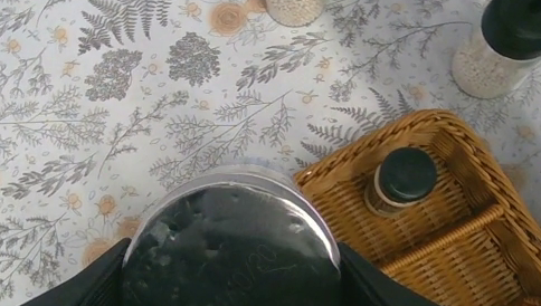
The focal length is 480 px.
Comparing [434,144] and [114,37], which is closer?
[434,144]

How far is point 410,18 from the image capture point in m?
0.514

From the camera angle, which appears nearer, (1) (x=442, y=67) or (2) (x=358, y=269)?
(2) (x=358, y=269)

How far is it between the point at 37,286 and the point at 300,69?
0.353 meters

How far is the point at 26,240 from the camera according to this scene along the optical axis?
486mm

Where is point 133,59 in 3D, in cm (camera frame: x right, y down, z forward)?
(-15.1, -10.2, 52.9)

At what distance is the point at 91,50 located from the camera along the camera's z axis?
536mm

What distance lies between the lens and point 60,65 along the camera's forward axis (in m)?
0.534

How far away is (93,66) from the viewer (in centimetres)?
53.1

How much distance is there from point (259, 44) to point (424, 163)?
0.787ft

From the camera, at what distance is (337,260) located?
0.120 meters

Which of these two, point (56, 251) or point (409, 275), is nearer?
point (409, 275)

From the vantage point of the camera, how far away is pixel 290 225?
11.7cm

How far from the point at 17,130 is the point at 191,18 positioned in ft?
0.752

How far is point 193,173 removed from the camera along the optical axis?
49.0 cm

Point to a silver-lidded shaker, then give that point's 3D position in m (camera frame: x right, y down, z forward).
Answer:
(231, 277), at (-0.010, 0.031, 0.116)

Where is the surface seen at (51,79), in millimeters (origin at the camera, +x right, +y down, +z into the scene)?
(-245, -82, 531)

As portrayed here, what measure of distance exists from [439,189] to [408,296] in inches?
14.98
